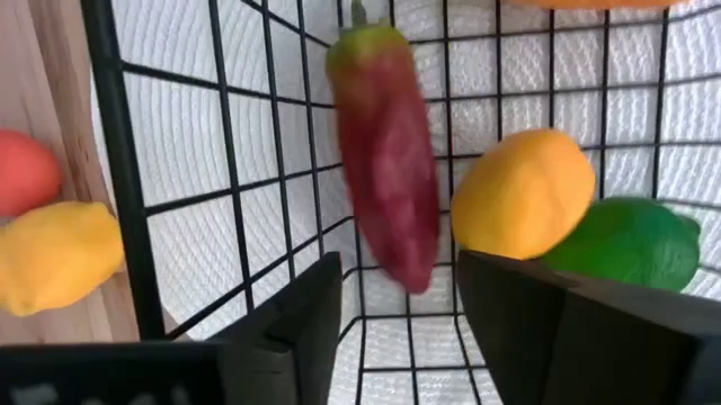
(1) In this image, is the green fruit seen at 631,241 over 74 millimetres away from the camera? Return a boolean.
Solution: true
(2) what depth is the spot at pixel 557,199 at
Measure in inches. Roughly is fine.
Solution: approximately 6 inches
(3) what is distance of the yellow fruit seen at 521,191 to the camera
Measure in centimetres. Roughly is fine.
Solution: approximately 15 centimetres
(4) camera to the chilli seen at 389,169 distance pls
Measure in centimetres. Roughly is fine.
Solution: approximately 15 centimetres
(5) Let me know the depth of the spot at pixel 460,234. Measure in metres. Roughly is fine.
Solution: approximately 0.16 metres
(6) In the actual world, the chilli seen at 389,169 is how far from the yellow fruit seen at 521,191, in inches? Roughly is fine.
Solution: approximately 2 inches
